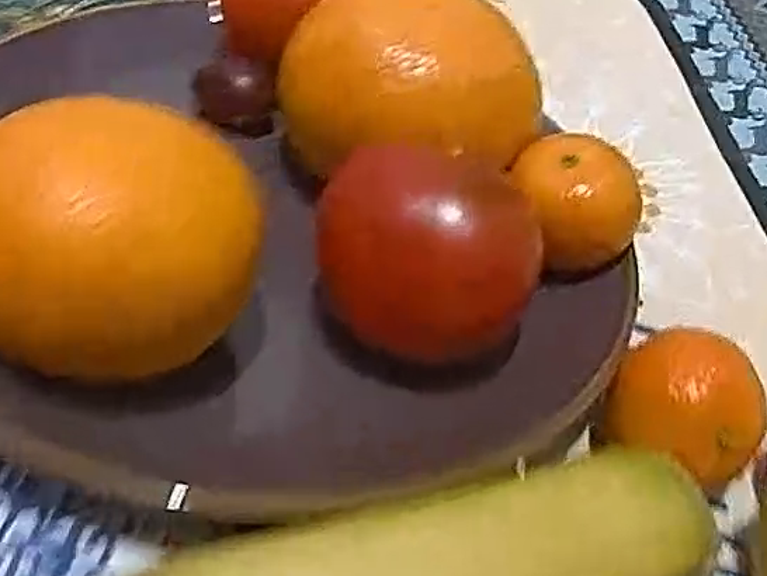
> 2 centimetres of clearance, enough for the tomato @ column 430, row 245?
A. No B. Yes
A.
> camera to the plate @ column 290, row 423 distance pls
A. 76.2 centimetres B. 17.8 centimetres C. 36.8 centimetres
B.
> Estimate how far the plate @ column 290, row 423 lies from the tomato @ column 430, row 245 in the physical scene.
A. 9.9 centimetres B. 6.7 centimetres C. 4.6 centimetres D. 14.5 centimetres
C.
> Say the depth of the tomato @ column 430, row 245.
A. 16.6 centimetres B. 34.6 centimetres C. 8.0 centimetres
A.
